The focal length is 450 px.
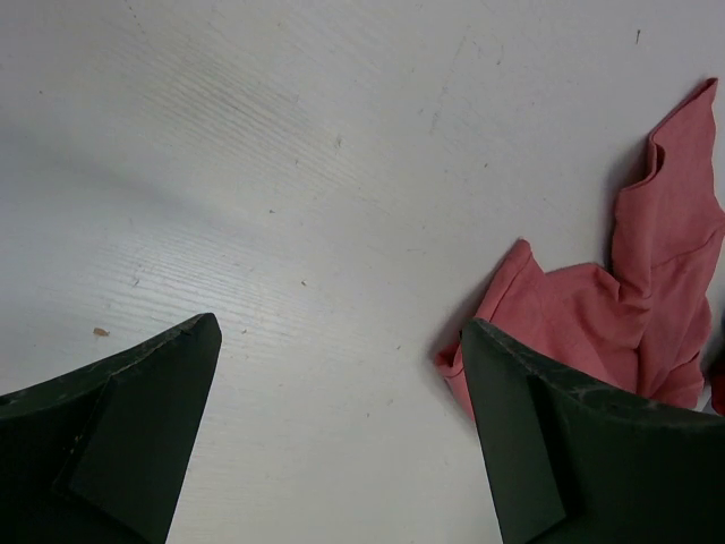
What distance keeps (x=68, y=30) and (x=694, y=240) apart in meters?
0.539

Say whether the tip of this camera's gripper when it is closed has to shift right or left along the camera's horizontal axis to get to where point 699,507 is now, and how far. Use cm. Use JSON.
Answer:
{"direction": "right", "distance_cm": 4.6}

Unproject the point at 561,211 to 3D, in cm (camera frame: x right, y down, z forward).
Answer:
(16.5, -5.2, 35.3)

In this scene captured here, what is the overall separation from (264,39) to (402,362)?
22.1 cm

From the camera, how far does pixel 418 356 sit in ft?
1.075

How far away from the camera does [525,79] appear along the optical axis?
28.9 cm

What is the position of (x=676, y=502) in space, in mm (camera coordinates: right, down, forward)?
(40, 28, 55)

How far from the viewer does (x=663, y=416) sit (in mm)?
67

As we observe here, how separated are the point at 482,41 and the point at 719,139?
0.337 metres

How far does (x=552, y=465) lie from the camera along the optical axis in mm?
81

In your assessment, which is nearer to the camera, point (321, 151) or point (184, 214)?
point (184, 214)

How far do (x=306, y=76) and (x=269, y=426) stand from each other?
206 mm

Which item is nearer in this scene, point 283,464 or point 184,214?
point 184,214

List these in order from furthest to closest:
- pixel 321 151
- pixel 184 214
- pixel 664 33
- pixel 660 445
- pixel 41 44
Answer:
1. pixel 664 33
2. pixel 321 151
3. pixel 184 214
4. pixel 41 44
5. pixel 660 445

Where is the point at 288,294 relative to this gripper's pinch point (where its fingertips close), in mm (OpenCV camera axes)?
(-32, -7, 107)

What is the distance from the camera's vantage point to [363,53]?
0.753 feet

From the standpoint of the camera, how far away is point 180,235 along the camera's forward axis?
0.708ft

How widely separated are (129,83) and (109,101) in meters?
0.011

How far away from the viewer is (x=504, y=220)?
324 mm

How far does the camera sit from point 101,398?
8.4 cm

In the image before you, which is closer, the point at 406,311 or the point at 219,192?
the point at 219,192

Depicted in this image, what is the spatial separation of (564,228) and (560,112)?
9.4cm

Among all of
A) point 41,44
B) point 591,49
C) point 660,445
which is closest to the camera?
point 660,445

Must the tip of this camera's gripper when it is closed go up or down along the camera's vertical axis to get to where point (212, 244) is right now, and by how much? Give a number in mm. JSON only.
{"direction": "up", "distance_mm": 33}

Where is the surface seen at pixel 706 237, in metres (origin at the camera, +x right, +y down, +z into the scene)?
(0.361, -0.040, 0.450)

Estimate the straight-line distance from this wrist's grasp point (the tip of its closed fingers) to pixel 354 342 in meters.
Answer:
0.146

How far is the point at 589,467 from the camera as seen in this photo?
0.069 metres
